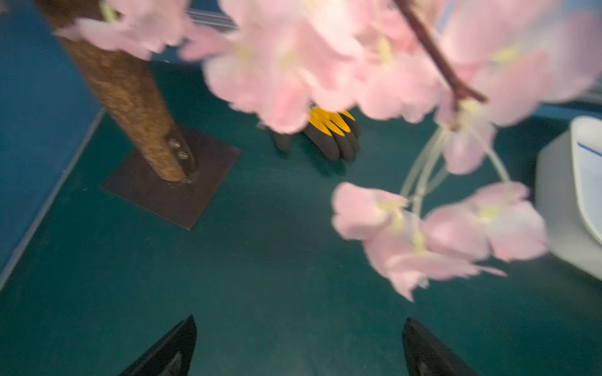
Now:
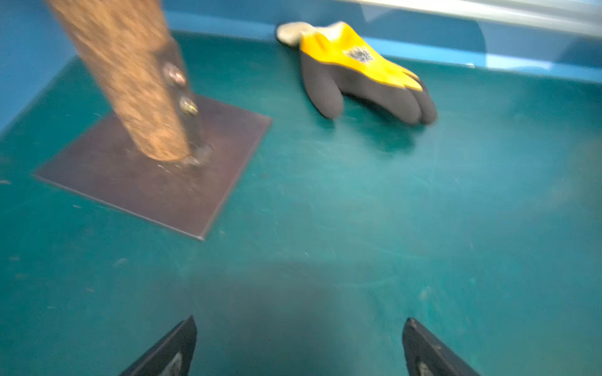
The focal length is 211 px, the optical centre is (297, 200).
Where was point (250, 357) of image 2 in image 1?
[208, 290]
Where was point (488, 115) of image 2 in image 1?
[406, 149]
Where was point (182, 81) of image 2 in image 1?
[179, 146]
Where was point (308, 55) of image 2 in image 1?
hidden
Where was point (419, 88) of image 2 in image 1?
[344, 134]
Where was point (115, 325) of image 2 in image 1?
[145, 270]
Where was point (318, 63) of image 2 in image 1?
hidden
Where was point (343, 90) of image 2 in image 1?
hidden
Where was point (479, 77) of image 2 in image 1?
hidden
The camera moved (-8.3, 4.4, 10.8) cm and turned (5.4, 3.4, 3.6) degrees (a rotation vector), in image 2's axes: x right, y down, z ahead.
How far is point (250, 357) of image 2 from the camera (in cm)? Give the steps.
In image 1: (208, 290)
Lens distortion: small, but non-square pixels can throw off triangulation
Depth by eye ≈ 11.9 cm
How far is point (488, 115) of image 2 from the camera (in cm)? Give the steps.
In image 1: (406, 149)
Lens distortion: small
Without the rotation = (406, 149) rotated by (-5.4, -3.4, -3.6) degrees = (386, 165)
Disparity in x = 386 − 488 = -102 px
Pixels from centre = 386 − 297 = 89 px
Depth = (focal length × move right − pixels from centre × move ahead) ÷ disparity = (211 × (-8.3) − 89 × 10.8) ÷ (-102) = (-1751.3 − 961.2) ÷ (-102) = -2712.5 ÷ (-102) = 26.6 cm
